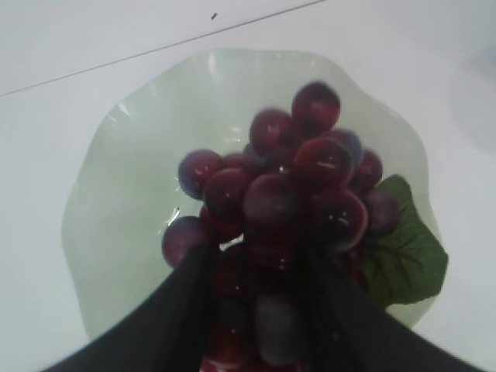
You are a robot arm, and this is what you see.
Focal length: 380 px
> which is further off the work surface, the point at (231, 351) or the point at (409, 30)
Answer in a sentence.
The point at (231, 351) is higher.
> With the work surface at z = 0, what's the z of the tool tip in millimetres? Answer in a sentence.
The drop is 150 mm.
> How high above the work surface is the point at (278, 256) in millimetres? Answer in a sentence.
It's 162 mm up.
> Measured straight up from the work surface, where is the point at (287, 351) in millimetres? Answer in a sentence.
It's 165 mm up.
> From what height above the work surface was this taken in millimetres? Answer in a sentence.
The camera is at 273 mm.
